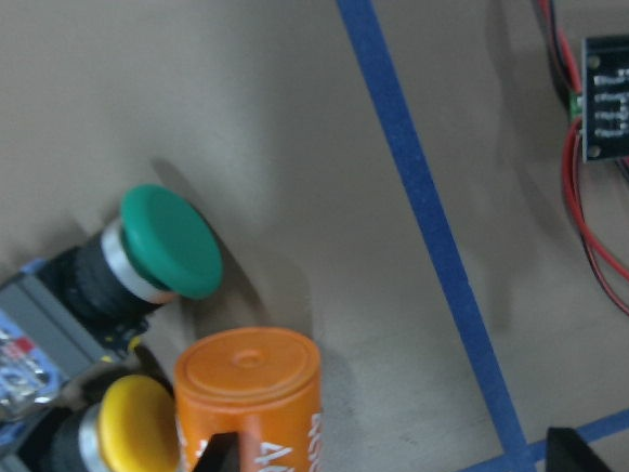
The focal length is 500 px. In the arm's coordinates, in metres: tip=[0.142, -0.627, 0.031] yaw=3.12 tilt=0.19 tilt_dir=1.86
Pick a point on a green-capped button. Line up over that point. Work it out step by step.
Green-capped button: pixel (171, 248)
Going straight down, the gripper lands at: (376, 381)
Gap right in the picture ≈ -0.062 m
Gap up in the picture ≈ 0.064 m
Picture right, in the arm's axes = (cos(yaw), sin(yaw)) = (cos(3.12), sin(3.12)) = (-1.000, 0.022)
Picture up, in the arm's axes = (-sin(yaw), cos(yaw)) = (-0.022, -1.000)
Move = gap right × picture right + gap up × picture up = -0.062 × (-1.000, 0.022) + 0.064 × (-0.022, -1.000) = (0.061, -0.065) m
Target = tip + move = (0.142, -0.627) + (0.061, -0.065) = (0.203, -0.692) m
Length of the move = √(0.061² + (-0.065)²) = 0.089 m
Lined up to begin with (within 0.02 m)? 0.089 ≥ 0.02, so no
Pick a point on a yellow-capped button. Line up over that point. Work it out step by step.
Yellow-capped button: pixel (138, 441)
Going straight down, the gripper lands at: (376, 381)
Gap right in the picture ≈ -0.082 m
Gap up in the picture ≈ -0.002 m
Picture right, in the arm's axes = (cos(yaw), sin(yaw)) = (cos(3.12), sin(3.12)) = (-1.000, 0.022)
Picture up, in the arm's axes = (-sin(yaw), cos(yaw)) = (-0.022, -1.000)
Move = gap right × picture right + gap up × picture up = -0.082 × (-1.000, 0.022) + (-0.002) × (-0.022, -1.000) = (0.082, 0.000) m
Target = tip + move = (0.142, -0.627) + (0.082, 0.000) = (0.224, -0.627) m
Length of the move = √(0.082² + 0.000²) = 0.082 m
Lined up to begin with (within 0.02 m)? 0.082 ≥ 0.02, so no
